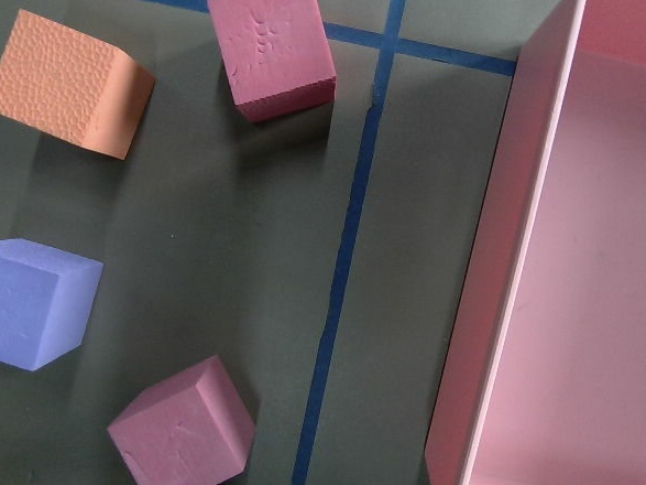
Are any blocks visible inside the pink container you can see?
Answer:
No, none are visible.
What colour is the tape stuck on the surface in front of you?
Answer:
Dark blue
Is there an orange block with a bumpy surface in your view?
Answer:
Yes, there is an orange block with a bumpy, textured face.
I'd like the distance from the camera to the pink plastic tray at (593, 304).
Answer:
13.8 in
